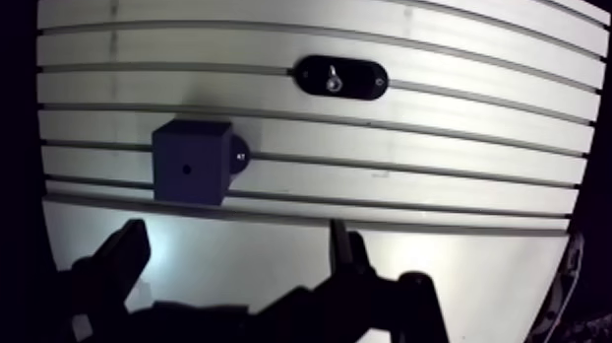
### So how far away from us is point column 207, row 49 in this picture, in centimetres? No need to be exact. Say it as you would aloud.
Forty centimetres

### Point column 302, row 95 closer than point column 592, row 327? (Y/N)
Y

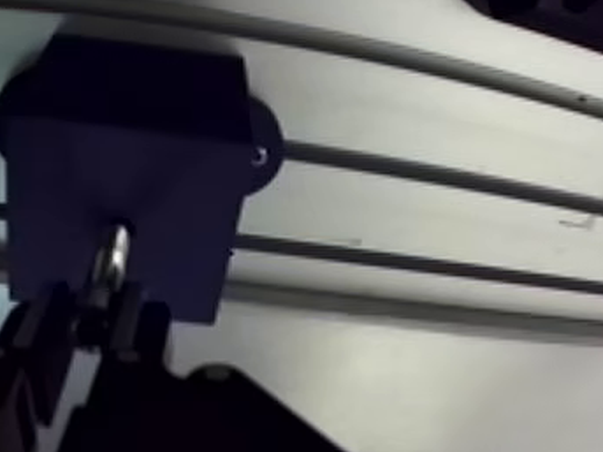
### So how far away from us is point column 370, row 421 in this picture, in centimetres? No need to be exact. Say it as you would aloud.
Thirty-eight centimetres

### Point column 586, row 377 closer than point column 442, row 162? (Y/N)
N

